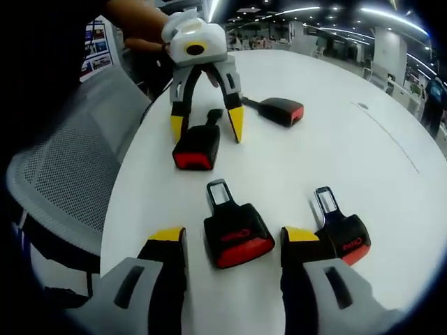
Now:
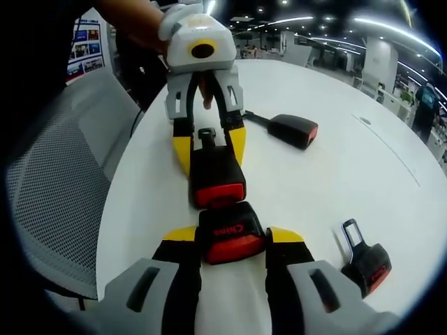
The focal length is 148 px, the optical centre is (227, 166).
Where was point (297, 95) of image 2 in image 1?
[295, 82]
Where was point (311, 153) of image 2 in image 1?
[296, 131]
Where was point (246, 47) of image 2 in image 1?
[254, 38]
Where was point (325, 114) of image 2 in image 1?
[320, 98]
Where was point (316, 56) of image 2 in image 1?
[325, 46]
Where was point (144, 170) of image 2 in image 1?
[151, 149]
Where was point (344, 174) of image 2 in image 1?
[329, 151]
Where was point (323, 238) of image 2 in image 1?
[297, 203]
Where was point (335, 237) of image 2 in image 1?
[310, 204]
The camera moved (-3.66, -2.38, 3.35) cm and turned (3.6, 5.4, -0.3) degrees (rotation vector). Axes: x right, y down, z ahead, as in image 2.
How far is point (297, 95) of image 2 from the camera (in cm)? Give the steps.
Same point in image 1: (295, 82)
Lens distortion: too large to triangulate
Depth by eye ~ 39.4 cm
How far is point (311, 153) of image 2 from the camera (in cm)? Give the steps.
Same point in image 1: (296, 131)
Lens distortion: too large to triangulate
Depth by eye ~ 21.2 cm
